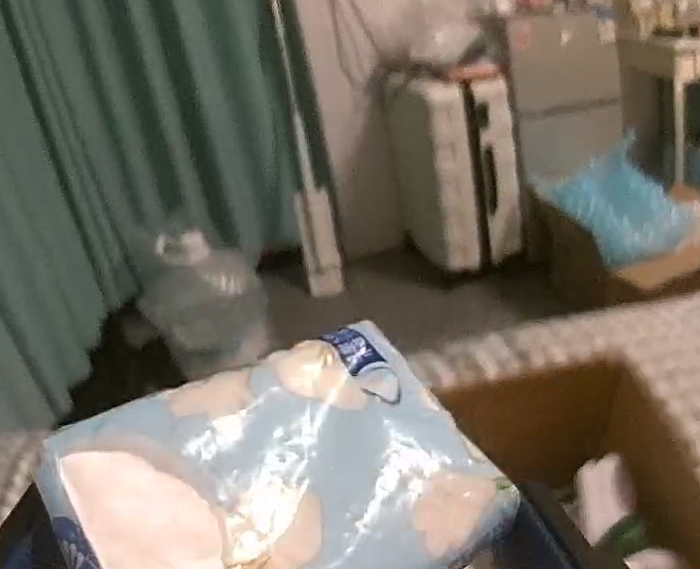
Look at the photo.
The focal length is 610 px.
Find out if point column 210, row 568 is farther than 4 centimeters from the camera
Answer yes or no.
yes

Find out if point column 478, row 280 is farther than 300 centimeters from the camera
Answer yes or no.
no

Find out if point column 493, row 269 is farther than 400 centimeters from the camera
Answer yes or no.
no

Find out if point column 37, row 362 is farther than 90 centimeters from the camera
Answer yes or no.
yes

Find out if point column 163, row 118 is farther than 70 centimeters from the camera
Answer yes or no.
yes

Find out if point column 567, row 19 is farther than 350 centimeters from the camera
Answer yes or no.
no

